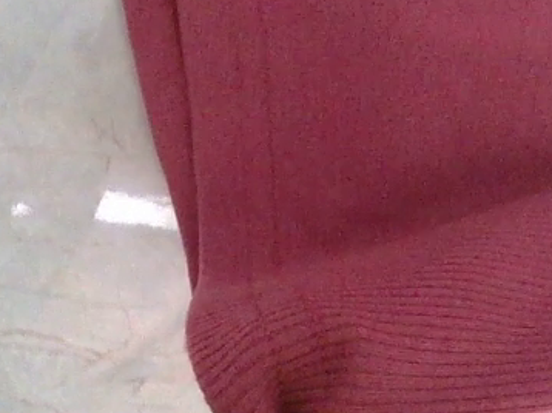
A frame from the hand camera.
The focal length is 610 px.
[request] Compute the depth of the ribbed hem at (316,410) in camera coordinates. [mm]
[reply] about 82 millimetres
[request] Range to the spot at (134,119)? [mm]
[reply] about 134 millimetres
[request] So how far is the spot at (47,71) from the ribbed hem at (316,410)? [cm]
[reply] about 8.9 centimetres
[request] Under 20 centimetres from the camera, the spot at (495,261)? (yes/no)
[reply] yes
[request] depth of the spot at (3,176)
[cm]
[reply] about 13.5 centimetres
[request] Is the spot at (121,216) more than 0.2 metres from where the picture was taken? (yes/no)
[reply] no
